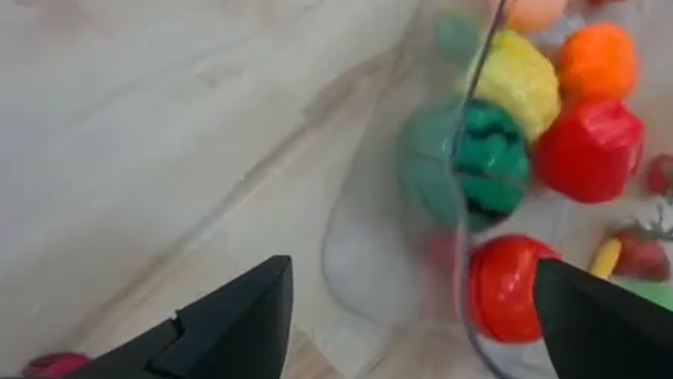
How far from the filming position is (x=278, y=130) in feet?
0.730

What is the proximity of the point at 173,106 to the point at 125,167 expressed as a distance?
30 millimetres

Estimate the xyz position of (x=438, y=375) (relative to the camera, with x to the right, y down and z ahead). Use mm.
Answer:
(53, 96, 251)

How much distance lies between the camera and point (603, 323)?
0.253 feet

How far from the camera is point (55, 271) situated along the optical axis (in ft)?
0.589

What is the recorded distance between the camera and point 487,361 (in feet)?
0.876

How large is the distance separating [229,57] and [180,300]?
4.03 inches

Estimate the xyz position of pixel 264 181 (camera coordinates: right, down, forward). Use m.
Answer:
(-0.031, -0.004, 0.217)

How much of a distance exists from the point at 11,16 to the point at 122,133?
0.174 ft

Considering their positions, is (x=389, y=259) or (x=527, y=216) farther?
(x=527, y=216)

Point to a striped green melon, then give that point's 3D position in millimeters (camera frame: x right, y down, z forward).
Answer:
[466,164], at (54, -10, 202)

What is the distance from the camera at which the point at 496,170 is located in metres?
0.202

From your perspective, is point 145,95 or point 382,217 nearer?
point 145,95

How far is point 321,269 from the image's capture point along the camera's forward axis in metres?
0.226

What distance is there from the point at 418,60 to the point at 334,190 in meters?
0.087

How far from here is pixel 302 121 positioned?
0.228 metres

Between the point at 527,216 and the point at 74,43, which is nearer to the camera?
the point at 74,43

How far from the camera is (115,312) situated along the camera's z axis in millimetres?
187
